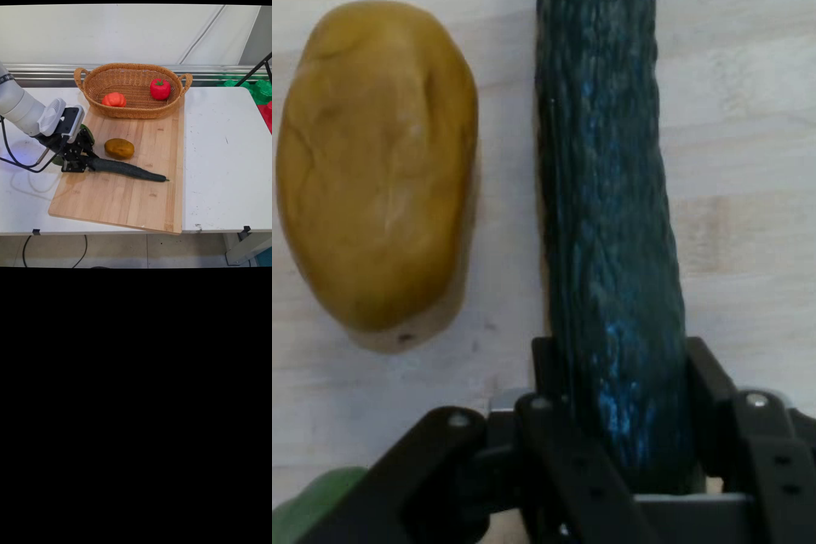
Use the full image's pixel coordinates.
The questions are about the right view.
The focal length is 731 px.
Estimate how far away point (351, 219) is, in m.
0.188
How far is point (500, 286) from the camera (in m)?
0.233
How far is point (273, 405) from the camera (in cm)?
24.1
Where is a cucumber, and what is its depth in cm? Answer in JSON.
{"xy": [611, 205], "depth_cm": 16.1}
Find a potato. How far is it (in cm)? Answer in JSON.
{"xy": [378, 162], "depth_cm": 18.7}
